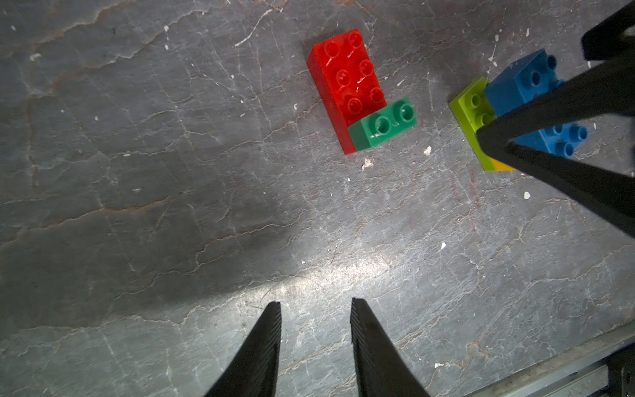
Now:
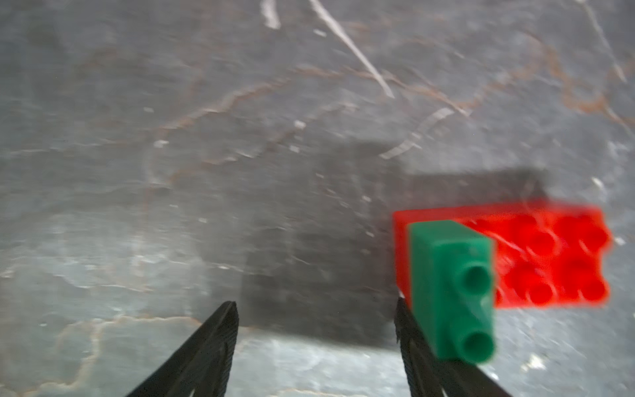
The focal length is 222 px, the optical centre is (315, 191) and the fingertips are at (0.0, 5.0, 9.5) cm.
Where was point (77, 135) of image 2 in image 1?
out of view
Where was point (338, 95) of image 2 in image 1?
[191, 4]
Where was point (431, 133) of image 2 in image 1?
[263, 25]
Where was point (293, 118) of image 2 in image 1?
[160, 24]
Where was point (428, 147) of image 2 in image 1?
[264, 35]
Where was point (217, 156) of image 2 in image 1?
[97, 61]
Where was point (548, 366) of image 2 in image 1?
[374, 163]
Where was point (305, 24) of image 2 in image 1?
out of view
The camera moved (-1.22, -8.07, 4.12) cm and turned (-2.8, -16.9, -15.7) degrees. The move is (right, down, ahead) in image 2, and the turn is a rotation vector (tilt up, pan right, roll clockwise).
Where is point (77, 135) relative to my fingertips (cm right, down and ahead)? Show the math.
In image 1: out of view, so can't triangulate
Depth ≈ 10.2 cm
Right of the camera ≈ -11.0 cm
Down from the camera ≈ -2.4 cm
From the fingertips = (right, down, depth) - fingertips = (-11.0, -2.4, 10.2) - (0.0, 5.0, 9.5) = (-11.0, -7.4, 0.7) cm
Is that point where the fingertips would close? no
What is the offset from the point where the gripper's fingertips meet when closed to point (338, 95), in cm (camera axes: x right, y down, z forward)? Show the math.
In image 1: (191, 4)
Lens distortion: small, but non-square pixels can throw off triangulation
Depth ≈ 9.3 cm
Right of the camera ≈ 1.0 cm
Down from the camera ≈ -3.7 cm
From the fingertips = (right, down, depth) - fingertips = (1.0, -3.7, 9.3) - (0.0, 5.0, 9.5) = (1.0, -8.7, -0.2) cm
Is that point where the fingertips would close? no
